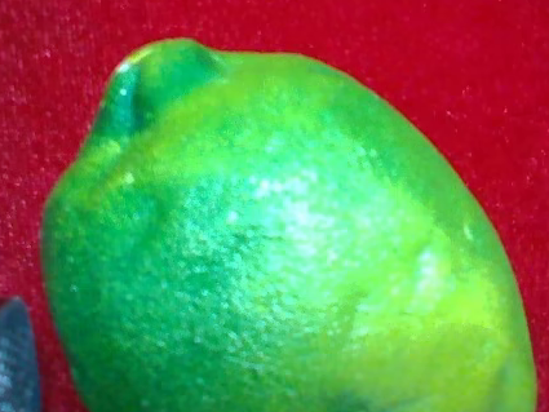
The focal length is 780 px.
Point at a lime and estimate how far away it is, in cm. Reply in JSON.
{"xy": [283, 251], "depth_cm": 9.1}
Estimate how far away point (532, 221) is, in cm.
16.0
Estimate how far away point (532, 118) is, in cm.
15.8
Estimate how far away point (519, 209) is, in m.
0.160
